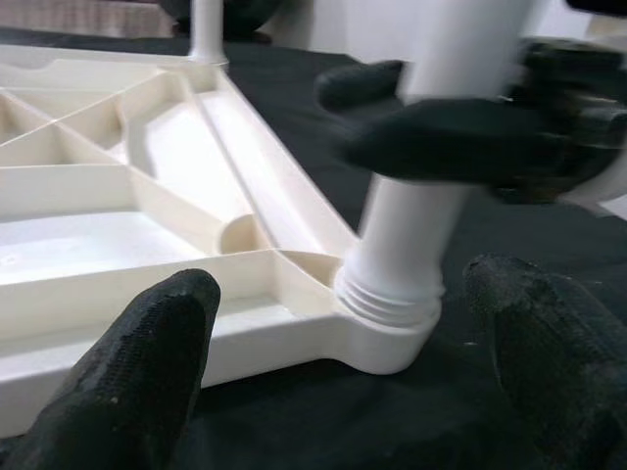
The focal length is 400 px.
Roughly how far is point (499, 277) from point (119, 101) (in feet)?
1.254

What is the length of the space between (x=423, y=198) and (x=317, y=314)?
2.94 inches

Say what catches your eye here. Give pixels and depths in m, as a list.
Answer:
- corner socket [392,305]: 0.186 m

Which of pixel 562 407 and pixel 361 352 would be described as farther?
pixel 361 352

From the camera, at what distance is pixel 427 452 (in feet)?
0.575

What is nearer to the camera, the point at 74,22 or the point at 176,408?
the point at 176,408

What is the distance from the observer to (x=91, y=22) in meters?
1.131

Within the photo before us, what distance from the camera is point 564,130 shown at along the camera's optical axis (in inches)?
5.30

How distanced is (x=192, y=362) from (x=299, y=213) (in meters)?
0.219

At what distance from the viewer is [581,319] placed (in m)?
0.066

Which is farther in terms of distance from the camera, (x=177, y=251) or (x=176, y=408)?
(x=177, y=251)

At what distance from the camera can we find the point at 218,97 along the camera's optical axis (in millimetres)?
504

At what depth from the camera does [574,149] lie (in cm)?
13.4

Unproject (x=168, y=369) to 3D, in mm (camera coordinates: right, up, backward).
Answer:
(-26, -24, -69)

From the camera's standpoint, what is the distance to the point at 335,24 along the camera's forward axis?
0.959 m

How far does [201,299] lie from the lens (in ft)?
0.282

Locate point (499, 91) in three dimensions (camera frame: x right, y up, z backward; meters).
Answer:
(0.063, 0.050, -0.138)
